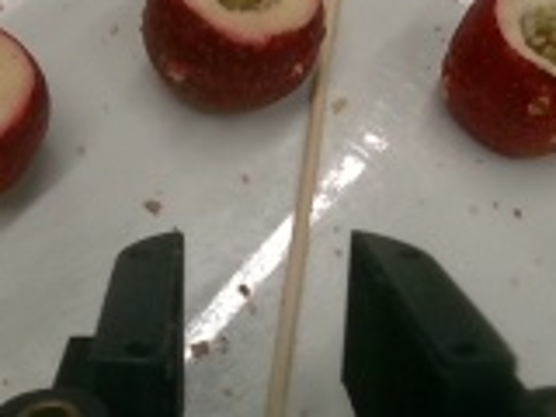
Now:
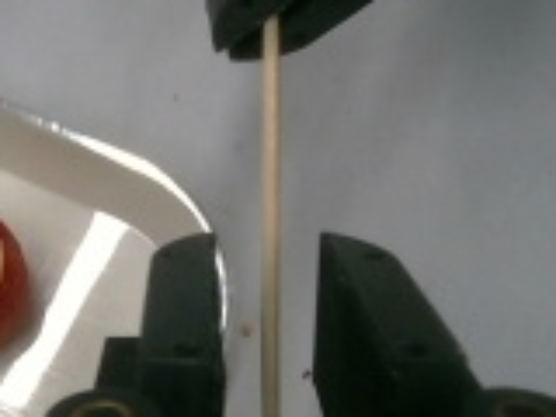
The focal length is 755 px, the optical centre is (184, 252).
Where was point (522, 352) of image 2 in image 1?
out of view
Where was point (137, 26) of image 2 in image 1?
out of view
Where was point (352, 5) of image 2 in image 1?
moved
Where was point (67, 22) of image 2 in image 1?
out of view
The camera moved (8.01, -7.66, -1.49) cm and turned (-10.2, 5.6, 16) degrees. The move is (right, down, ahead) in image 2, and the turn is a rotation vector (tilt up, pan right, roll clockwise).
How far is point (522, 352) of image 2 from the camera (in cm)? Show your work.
In image 1: out of view, so can't triangulate
Depth by eye: about 15.6 cm
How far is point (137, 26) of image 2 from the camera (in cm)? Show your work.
In image 1: out of view, so can't triangulate
Depth by eye: about 17.7 cm
